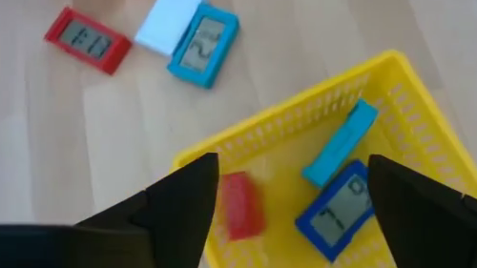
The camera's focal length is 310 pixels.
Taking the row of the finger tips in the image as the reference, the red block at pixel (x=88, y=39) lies above it.
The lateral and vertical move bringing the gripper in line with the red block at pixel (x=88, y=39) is 156mm to the left and 26mm up.
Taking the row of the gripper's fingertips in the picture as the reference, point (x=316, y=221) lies below it.
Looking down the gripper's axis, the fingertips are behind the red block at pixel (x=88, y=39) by 162mm.
